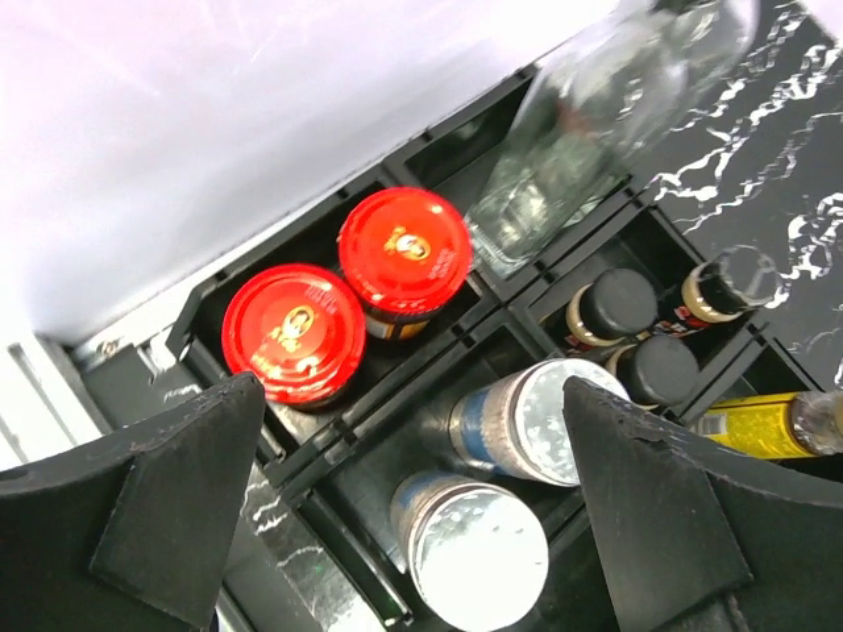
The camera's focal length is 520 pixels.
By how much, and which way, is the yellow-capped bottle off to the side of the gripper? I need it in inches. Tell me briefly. Estimate: 8.4in right.
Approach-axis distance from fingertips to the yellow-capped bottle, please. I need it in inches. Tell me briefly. Approximately 2.5in.
